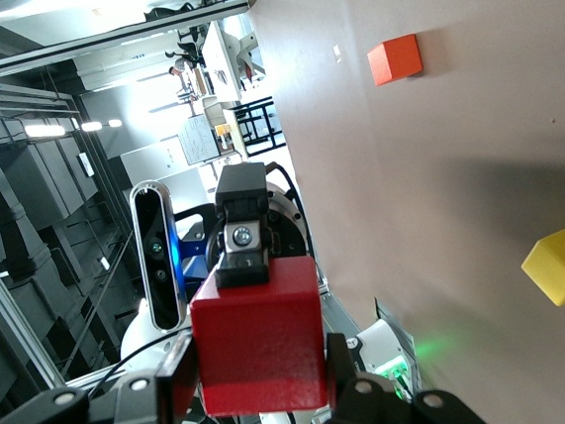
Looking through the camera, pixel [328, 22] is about 74.5 centimetres away.
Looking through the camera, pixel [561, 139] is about 34.4 centimetres away.
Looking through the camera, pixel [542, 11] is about 32.3 centimetres away.
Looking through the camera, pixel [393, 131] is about 64.3 centimetres away.
